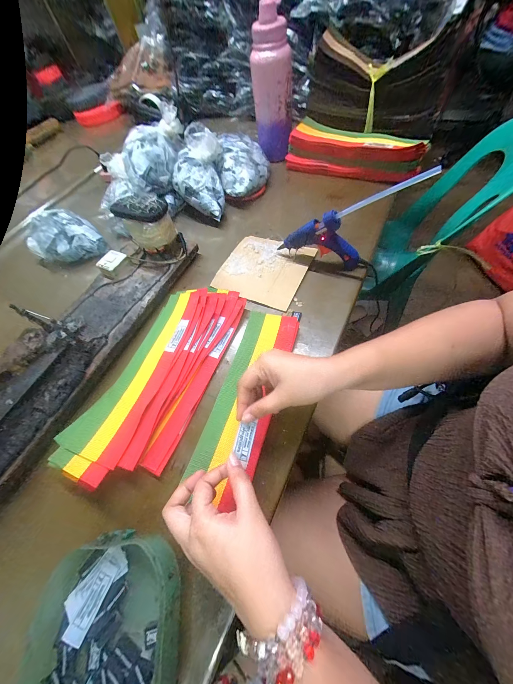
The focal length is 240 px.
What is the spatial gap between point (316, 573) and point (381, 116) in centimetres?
92.1

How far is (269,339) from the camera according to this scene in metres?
0.376

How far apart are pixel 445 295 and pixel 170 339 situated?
1.491 m

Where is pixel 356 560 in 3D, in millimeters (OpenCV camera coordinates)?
(135, 295, 327)

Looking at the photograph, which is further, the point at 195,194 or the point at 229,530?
the point at 195,194

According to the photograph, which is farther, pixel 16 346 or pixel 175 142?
pixel 175 142

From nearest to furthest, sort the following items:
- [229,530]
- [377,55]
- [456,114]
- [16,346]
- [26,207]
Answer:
[229,530]
[16,346]
[377,55]
[26,207]
[456,114]

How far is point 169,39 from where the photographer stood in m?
0.786

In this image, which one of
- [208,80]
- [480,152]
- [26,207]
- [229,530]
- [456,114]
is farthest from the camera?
[456,114]

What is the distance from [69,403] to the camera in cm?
35.6

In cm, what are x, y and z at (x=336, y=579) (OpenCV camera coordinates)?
(11.3, 33.6, 34.2)

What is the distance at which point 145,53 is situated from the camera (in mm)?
893

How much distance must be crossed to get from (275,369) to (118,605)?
0.968 feet

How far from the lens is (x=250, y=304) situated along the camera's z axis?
43.3 cm

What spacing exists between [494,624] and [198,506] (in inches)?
8.09

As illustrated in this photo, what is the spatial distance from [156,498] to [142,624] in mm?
108

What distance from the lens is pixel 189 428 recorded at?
1.115 feet

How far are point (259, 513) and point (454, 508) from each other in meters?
0.183

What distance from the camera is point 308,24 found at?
1.941 ft

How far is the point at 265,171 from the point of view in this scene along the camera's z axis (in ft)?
1.982

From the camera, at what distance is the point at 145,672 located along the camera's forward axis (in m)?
0.228

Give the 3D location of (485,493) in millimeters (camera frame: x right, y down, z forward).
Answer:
(164, 109, 174)
